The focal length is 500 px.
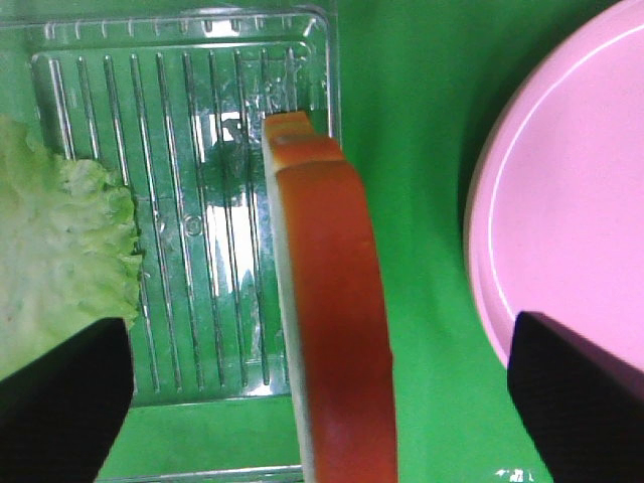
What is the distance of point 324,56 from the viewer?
0.216 m

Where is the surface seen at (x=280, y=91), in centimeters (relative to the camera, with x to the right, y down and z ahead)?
(-1.7, -5.6, 21.8)

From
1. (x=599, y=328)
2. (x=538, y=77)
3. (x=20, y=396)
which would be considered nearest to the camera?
(x=20, y=396)

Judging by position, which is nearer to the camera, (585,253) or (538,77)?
(538,77)

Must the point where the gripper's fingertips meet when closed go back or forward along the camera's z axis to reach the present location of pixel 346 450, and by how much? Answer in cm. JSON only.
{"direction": "back", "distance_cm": 1.7}

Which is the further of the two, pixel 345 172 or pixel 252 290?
pixel 252 290

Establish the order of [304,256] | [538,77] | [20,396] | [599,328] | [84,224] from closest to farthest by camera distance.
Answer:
[20,396], [304,256], [538,77], [84,224], [599,328]

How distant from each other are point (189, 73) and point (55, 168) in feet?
0.236

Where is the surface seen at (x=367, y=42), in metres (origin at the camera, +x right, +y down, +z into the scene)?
(0.021, -0.077, 0.217)

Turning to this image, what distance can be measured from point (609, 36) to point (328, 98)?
11.7 cm

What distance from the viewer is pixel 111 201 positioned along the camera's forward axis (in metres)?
0.227

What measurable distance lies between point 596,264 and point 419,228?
8.7cm

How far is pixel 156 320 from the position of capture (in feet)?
0.797

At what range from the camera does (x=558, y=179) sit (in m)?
0.225

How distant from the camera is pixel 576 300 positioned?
0.244 m

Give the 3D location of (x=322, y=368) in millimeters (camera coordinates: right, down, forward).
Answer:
(0, 30, 99)

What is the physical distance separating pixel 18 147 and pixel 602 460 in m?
0.211

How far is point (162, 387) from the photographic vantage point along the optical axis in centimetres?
25.3

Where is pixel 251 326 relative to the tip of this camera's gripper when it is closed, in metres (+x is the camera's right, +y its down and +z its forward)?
(-0.034, 0.021, 0.125)

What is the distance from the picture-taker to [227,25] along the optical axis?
0.211m

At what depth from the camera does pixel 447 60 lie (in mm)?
220

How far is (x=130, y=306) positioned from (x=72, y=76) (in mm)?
106

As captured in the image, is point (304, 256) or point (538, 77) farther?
point (538, 77)

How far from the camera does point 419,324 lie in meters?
0.251

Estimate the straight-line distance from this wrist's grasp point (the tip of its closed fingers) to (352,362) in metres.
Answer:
0.022

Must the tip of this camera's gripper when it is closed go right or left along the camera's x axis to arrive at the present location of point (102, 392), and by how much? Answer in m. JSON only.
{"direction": "left", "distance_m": 0.046}

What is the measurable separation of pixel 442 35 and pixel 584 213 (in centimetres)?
10.5
